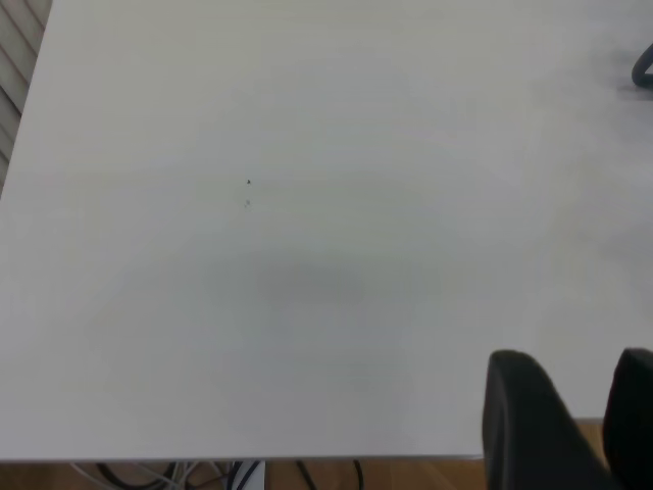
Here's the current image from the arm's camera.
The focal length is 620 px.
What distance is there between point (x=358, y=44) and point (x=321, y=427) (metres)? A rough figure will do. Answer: Approximately 0.37 metres.
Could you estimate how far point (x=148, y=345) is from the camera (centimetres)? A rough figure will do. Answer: Maybe 48 centimetres.
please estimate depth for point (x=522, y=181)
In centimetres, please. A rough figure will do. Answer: Around 54 centimetres.
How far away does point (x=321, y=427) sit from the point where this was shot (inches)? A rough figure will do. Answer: Roughly 18 inches.
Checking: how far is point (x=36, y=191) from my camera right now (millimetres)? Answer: Close to 540 millimetres.
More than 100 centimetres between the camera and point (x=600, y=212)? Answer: no
